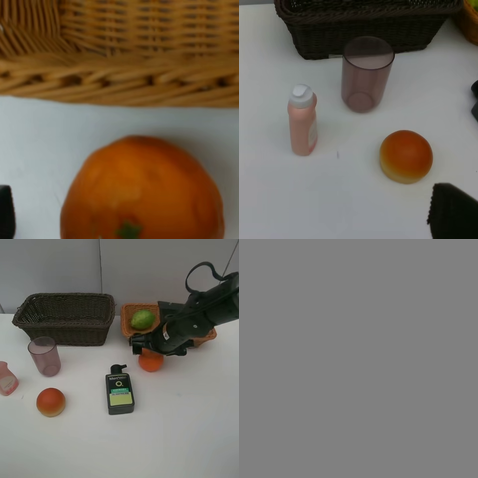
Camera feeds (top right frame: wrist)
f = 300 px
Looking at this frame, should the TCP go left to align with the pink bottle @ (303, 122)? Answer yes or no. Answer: yes
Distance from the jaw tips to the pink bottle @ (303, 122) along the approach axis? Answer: 22.2 cm
